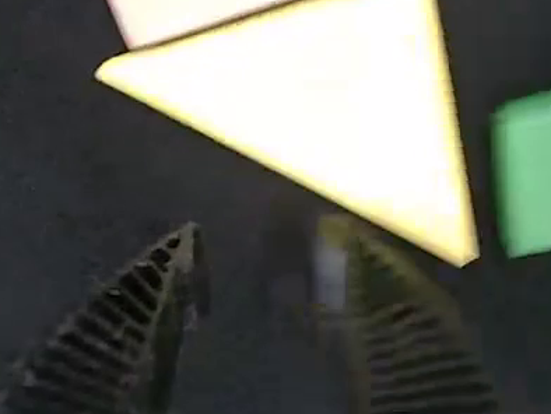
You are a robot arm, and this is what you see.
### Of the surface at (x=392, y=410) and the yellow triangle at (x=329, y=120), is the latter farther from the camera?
Yes

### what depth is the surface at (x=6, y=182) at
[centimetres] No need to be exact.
16 cm

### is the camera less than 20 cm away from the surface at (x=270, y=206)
Yes

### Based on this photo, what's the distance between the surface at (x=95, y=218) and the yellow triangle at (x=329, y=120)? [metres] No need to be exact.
0.06 m

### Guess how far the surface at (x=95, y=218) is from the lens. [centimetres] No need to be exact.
16 cm

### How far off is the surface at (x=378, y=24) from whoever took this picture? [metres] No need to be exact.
0.14 m

